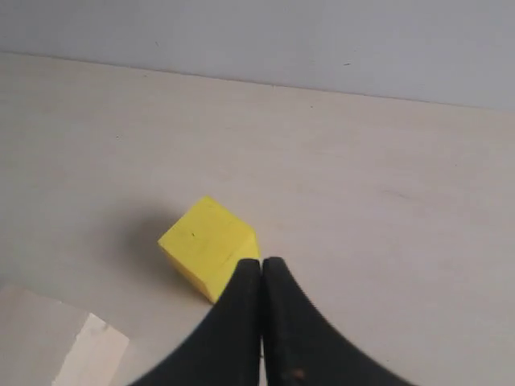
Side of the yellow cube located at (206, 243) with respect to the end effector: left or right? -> left
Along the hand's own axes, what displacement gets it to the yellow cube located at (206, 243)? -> 1.6 inches left, 3.7 inches down, 7.6 inches forward
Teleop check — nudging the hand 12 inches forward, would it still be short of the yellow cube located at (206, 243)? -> no
